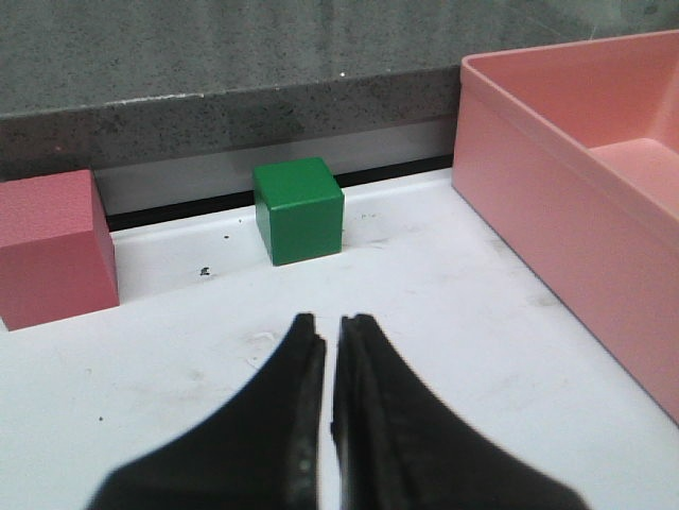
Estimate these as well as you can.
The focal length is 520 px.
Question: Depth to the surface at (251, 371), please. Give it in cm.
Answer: 28.4 cm

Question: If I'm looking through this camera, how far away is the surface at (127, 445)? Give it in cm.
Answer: 25.0 cm

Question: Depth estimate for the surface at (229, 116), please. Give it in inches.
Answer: 13.5 in

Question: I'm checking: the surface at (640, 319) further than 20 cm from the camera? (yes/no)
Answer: Yes

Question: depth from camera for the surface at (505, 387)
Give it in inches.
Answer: 11.2 in

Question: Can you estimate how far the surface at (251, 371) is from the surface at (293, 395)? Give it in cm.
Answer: 21.4 cm

